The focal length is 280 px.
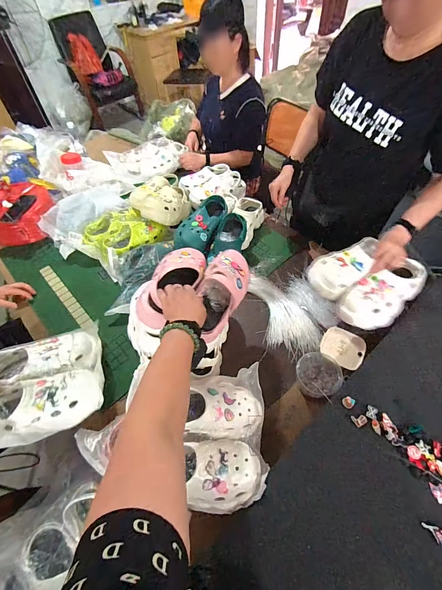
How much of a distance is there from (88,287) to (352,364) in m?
0.869

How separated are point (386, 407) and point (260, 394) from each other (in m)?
0.277

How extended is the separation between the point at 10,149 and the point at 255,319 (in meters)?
1.360

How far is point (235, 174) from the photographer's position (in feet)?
4.009

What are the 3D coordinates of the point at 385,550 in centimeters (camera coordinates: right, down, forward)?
(30.1, 46.5, 52.0)

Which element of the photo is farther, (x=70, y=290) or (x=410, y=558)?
(x=70, y=290)

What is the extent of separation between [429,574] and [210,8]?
5.753 feet

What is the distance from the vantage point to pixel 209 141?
1.448 meters

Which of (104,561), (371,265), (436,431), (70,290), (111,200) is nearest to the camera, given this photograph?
(104,561)

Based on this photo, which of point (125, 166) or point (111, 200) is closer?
point (111, 200)

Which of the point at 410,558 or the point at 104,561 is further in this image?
the point at 410,558

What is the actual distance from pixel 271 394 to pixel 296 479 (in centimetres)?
20.8

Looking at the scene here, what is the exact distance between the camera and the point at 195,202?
1210 mm

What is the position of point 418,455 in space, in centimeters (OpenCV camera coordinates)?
(39.9, 32.4, 57.6)

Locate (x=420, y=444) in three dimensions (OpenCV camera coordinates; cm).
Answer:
(41.0, 30.8, 58.5)

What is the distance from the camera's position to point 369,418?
624 mm

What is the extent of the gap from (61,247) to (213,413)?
34.98 inches

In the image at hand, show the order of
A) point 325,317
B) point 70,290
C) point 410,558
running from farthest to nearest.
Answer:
point 70,290 > point 325,317 > point 410,558

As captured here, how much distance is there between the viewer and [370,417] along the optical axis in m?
0.625

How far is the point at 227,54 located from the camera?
3.968ft

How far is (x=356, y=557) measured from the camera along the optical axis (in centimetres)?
52.7

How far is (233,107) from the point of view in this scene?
1.323 m

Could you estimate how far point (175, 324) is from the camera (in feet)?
1.616
